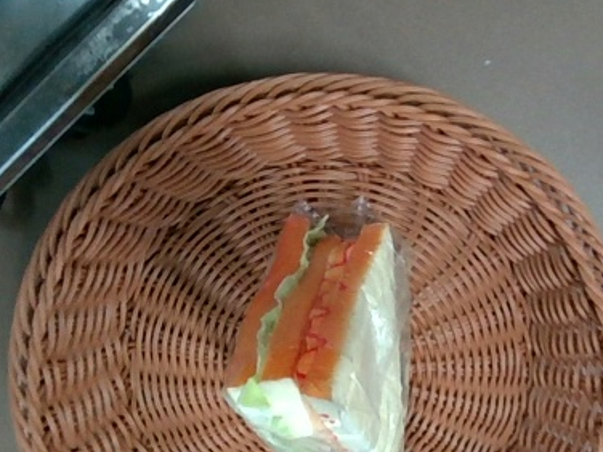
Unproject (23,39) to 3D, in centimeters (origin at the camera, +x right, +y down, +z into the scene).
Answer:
(-11.8, -8.0, 29.0)

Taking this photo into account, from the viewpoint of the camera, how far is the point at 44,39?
0.290 metres

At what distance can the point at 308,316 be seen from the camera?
23.6 cm

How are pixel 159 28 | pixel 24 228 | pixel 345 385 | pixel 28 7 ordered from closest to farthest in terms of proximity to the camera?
pixel 345 385 < pixel 159 28 < pixel 28 7 < pixel 24 228

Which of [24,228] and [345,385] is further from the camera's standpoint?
[24,228]

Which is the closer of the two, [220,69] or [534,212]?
[534,212]

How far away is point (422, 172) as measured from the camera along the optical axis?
305mm

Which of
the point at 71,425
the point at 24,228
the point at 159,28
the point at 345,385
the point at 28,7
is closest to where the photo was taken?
the point at 345,385

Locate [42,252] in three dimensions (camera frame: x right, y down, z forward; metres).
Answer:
(-0.115, 0.013, 0.293)

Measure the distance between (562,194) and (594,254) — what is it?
3.2 cm

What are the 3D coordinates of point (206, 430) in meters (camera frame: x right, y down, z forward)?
(-0.051, 0.110, 0.335)

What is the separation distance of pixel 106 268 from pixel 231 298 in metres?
0.062

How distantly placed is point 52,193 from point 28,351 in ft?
0.290

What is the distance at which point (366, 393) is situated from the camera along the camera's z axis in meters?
0.232

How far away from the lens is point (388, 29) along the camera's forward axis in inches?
12.60

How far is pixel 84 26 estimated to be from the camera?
0.276 m

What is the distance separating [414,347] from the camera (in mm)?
307

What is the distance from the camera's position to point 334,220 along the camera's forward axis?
0.311 metres

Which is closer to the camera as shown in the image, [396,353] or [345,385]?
[345,385]

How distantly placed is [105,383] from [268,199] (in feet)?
0.420

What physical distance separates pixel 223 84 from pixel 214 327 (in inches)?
4.92

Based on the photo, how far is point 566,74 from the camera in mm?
314

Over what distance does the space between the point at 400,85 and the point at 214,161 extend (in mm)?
95
